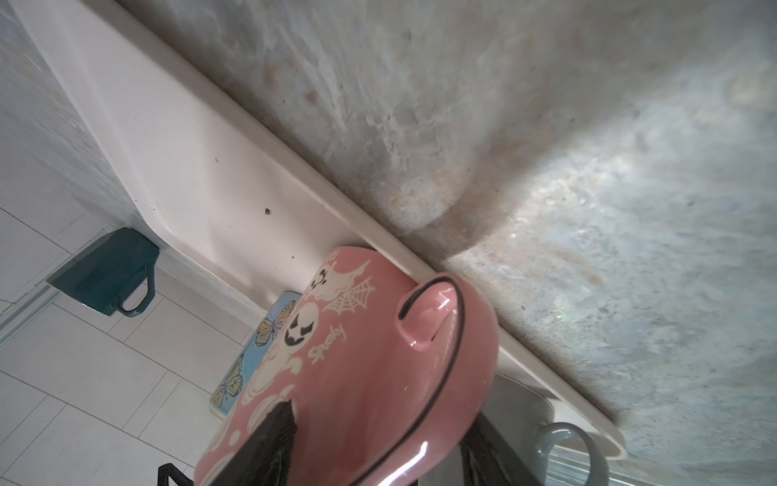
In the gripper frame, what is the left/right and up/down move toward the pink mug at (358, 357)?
0.5 centimetres to the left, then 1.4 centimetres up.
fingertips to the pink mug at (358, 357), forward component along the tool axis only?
1.2 centimetres.
